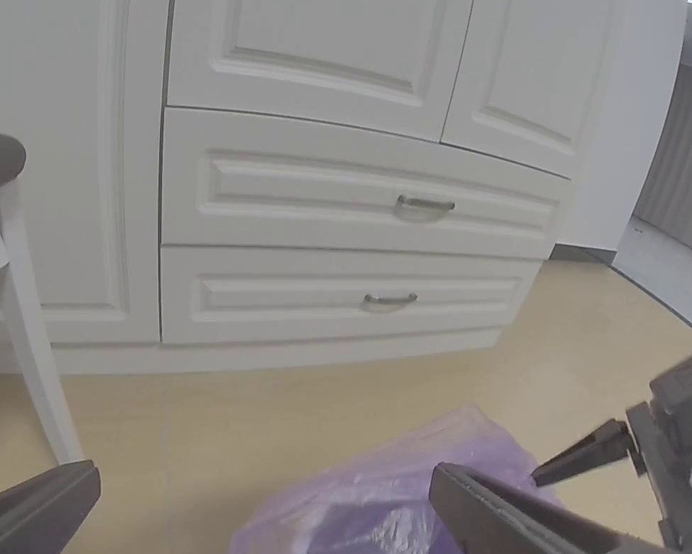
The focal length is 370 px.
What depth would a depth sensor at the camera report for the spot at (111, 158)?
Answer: Around 37.1 cm.
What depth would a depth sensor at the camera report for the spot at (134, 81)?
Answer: Around 34.1 cm.
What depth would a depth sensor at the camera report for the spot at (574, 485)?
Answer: Around 59.7 cm.
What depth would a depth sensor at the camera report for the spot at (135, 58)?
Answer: Around 32.9 cm.
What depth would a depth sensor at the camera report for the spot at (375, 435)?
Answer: Around 60.3 cm.
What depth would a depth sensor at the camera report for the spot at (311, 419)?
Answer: Around 59.7 cm.
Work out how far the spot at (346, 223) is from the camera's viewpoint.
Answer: Around 55.4 cm.
